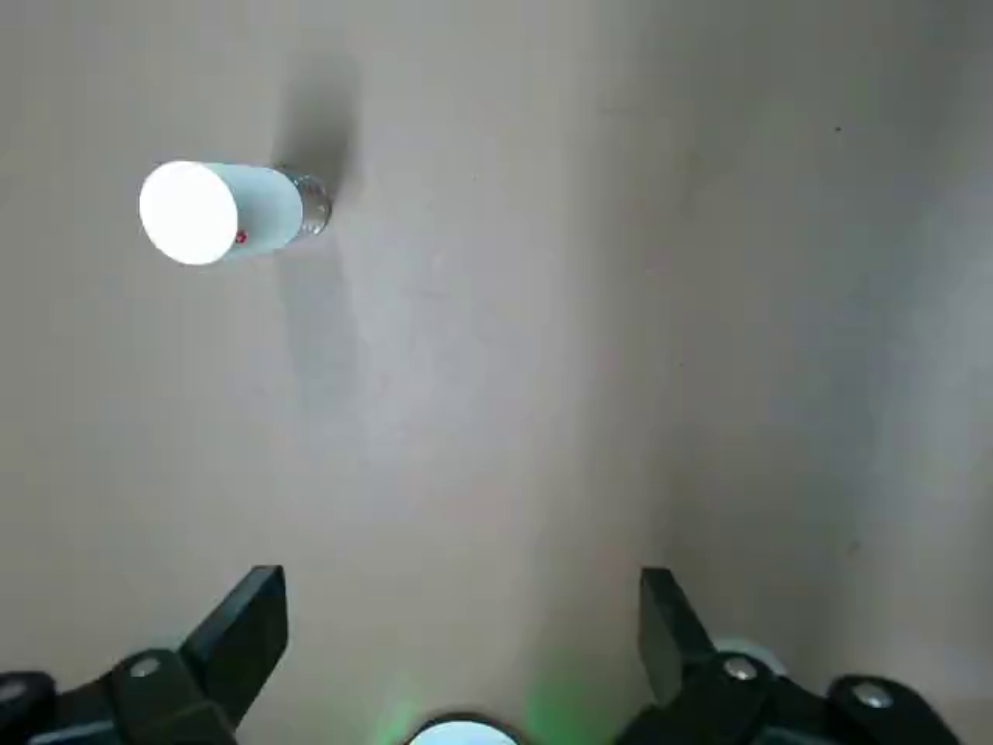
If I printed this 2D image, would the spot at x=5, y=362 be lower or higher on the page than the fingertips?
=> The spot at x=5, y=362 is higher in the 2D image.
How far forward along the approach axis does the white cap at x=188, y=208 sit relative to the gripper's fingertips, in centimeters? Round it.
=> It's 21 centimeters.
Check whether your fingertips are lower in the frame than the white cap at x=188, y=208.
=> Yes.
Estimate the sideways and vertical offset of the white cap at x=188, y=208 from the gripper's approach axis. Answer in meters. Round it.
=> Go 0.18 meters left and 0.13 meters up.
